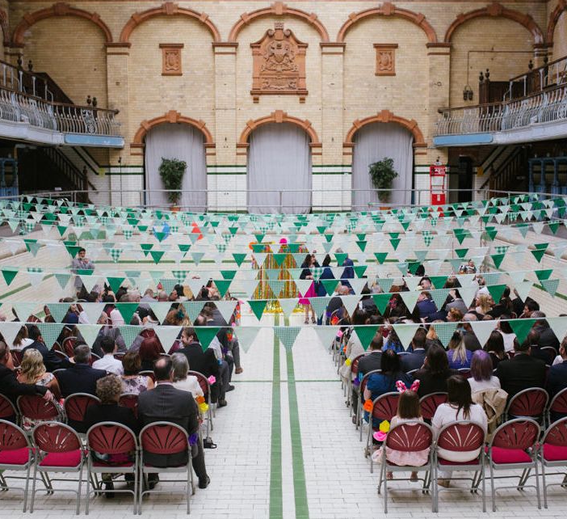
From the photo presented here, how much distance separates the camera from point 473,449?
7078 mm

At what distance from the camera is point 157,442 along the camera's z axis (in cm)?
701

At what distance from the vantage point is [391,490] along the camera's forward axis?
772 centimetres

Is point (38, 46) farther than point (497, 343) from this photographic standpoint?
Yes

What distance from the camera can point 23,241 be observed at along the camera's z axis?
12348mm

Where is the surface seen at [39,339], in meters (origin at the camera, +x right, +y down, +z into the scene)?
(-3.17, 1.03, 9.69)

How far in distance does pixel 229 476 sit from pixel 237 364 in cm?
431

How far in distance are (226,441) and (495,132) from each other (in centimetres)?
1804

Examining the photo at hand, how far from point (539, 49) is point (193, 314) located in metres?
21.6

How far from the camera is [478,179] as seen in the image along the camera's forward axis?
2739 cm

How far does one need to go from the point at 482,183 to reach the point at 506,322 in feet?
62.1

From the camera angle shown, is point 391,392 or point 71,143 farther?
point 71,143

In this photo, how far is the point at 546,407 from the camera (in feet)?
26.1

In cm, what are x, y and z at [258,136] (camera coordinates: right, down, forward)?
(-91, -454, 2763)

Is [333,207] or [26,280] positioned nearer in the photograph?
[26,280]

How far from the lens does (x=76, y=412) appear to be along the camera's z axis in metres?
7.76

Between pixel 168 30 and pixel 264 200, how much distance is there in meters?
6.98

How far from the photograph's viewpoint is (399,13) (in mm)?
26594

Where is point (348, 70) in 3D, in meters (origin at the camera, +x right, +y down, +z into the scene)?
(2.34, -6.79, 27.01)

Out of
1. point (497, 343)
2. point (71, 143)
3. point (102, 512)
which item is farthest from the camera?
point (71, 143)

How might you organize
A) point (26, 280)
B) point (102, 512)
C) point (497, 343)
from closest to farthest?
point (102, 512)
point (497, 343)
point (26, 280)

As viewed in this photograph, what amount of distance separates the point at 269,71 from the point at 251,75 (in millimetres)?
655

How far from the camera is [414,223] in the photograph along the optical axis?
708 inches
